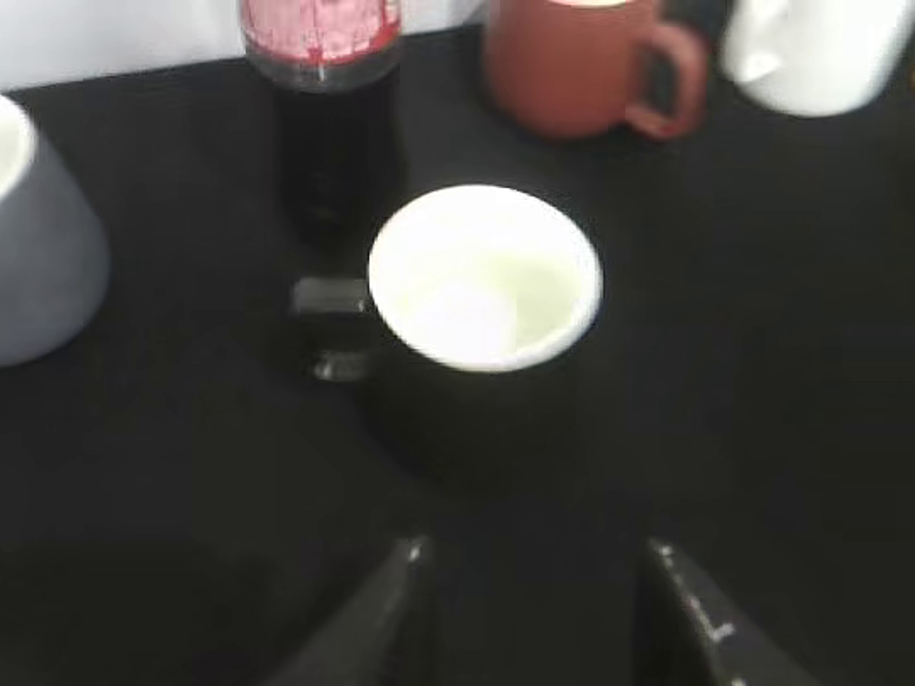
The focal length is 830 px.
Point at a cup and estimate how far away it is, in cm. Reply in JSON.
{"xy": [568, 60], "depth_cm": 39.7}
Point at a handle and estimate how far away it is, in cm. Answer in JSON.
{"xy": [683, 49], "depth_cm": 39.2}
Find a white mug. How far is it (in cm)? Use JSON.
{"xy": [805, 58], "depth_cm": 44.9}
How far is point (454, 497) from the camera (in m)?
0.328
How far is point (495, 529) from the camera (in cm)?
32.3
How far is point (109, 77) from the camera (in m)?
0.432
